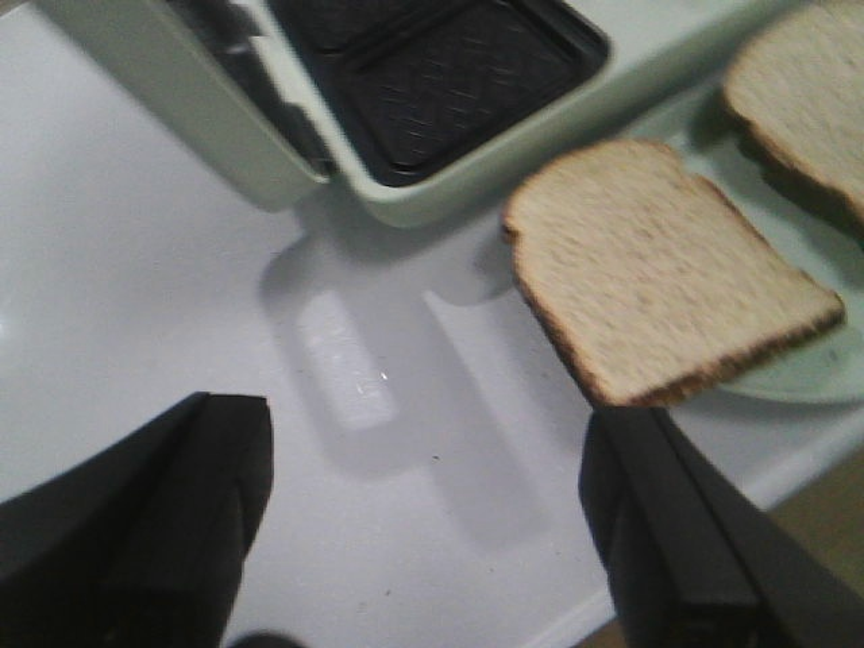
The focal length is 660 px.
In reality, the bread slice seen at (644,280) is 10.1 cm wide.
